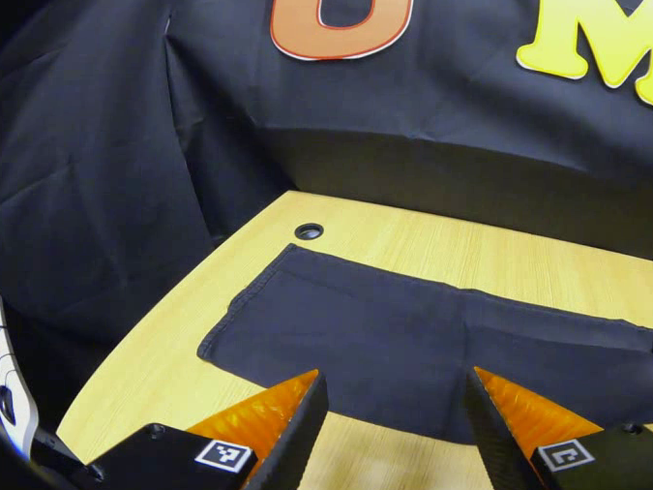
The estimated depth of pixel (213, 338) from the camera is 37 centimetres.
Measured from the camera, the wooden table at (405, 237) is 53 centimetres away.
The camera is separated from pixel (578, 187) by 37 centimetres.
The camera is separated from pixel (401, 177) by 53 centimetres.
